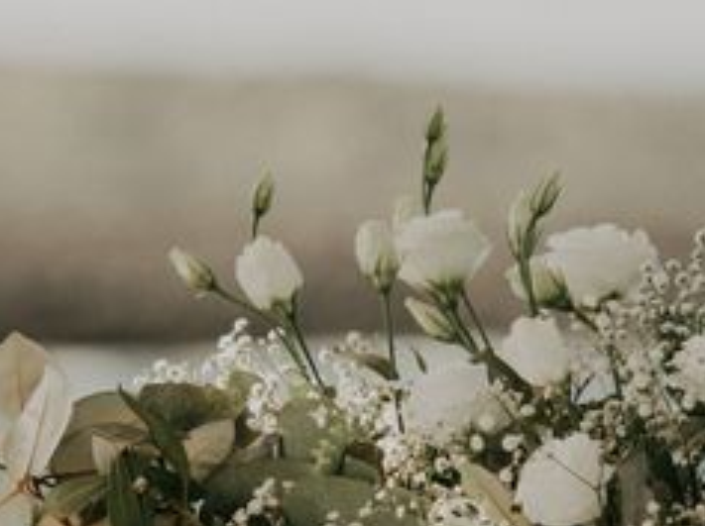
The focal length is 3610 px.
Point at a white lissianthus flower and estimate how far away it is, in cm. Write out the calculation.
Position in the image: (596, 263)
Edge pixels: (542, 265), (658, 257)
Span in pixels = √((658 − 542)² + (265 − 257)²) = 116 px
True span ≈ 4.9 cm
Distance = focal length × true span ÷ span in pixels = 3610 × 4.9 ÷ 116 = 152.5 cm
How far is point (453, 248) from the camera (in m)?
1.544
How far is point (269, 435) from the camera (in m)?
1.644
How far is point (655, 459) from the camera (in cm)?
156.4
